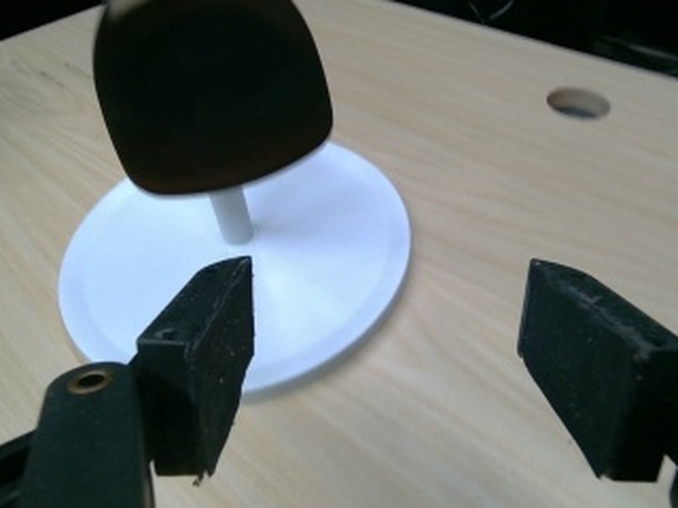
Prompt: What's the depth to the spot at (382, 111) in mm? Just the number.
Response: 378

Prompt: How far from the camera would you say the spot at (335, 168) is in mm? Just the number.
Response: 318

Prompt: In this photo, does the spot at (90, 331) lie less than 100mm from the point the shot was taken from?
Response: no

Prompt: The spot at (626, 409) — depth in mm? Just the number.
Response: 68

Prompt: Please tell me the depth of the spot at (397, 170) as seen from the camera. [mm] Just the number.
Response: 330

Prompt: Which one is more in the foreground, the spot at (437, 369) or the spot at (9, 144)?
Response: spot at (437, 369)

Prompt: Could you tell me how far apart the spot at (335, 168) and the spot at (397, 170) really are in mm? Just the number.
Response: 45

